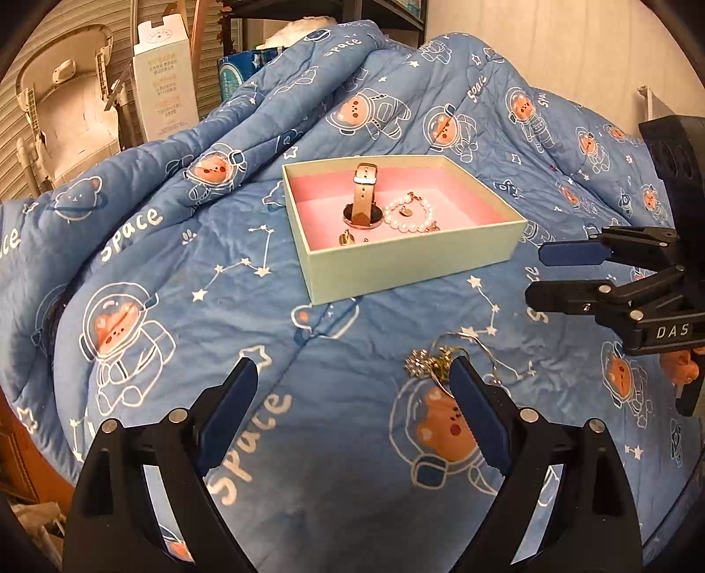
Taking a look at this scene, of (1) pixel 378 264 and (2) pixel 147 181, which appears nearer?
(1) pixel 378 264

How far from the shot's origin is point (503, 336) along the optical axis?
0.582ft

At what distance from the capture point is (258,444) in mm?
116

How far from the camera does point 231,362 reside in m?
0.148

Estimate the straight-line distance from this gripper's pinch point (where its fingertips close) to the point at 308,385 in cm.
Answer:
3.7

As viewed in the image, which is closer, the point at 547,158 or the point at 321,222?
the point at 321,222

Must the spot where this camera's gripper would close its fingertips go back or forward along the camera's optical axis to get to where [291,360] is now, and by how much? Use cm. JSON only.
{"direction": "forward", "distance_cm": 2.7}

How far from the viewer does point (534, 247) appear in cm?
25.7

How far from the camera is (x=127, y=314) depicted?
0.150 meters

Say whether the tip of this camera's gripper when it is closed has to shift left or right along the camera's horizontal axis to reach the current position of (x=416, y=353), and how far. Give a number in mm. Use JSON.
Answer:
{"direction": "right", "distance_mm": 42}

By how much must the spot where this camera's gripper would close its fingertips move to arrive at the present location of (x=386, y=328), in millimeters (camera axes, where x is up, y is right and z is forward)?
(5, 24, 48)

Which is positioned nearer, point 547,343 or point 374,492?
point 374,492

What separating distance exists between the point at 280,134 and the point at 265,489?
0.345 m

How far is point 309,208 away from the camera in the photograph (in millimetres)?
277

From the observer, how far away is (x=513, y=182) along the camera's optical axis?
0.368m

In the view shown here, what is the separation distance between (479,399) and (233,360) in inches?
5.34

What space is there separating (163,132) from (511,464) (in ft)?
2.008

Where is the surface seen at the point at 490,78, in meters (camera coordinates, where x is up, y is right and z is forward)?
(0.358, 0.242, 0.322)

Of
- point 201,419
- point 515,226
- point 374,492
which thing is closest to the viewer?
point 201,419

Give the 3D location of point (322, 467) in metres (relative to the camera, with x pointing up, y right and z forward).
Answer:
(-0.091, -0.014, 0.113)

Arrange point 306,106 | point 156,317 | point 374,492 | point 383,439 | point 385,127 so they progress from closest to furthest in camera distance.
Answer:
point 374,492 → point 383,439 → point 156,317 → point 306,106 → point 385,127

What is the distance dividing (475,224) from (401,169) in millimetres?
106

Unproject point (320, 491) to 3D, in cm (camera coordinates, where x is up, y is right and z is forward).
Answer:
(-10.1, -1.5, 10.3)

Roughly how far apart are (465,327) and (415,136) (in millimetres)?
293

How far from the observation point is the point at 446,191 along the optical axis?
1.023 feet

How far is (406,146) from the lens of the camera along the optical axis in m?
0.348

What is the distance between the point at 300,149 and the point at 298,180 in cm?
7.7
